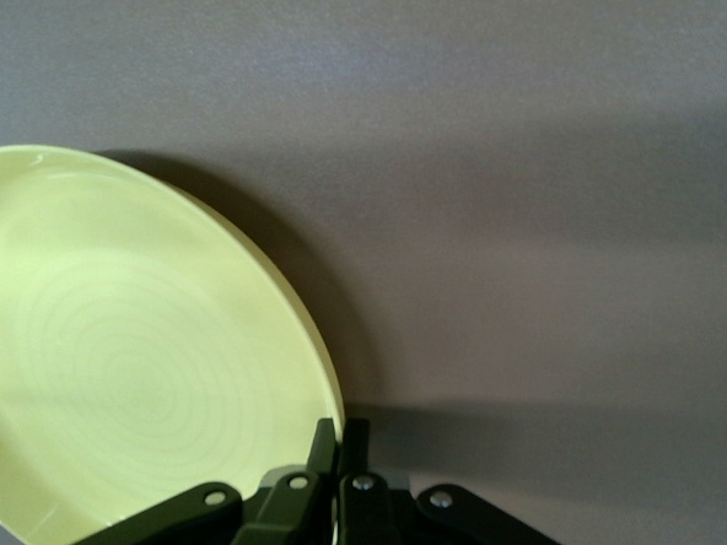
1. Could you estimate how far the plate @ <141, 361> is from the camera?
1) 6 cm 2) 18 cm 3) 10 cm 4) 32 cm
2
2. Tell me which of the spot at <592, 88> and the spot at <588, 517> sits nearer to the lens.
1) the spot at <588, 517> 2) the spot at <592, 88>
2
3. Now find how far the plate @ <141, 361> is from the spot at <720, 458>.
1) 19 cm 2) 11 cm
1
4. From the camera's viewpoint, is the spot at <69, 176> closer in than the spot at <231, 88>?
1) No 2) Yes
1
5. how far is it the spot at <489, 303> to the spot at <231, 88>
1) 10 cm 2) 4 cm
1
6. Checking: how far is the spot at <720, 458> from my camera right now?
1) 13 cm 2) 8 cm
1
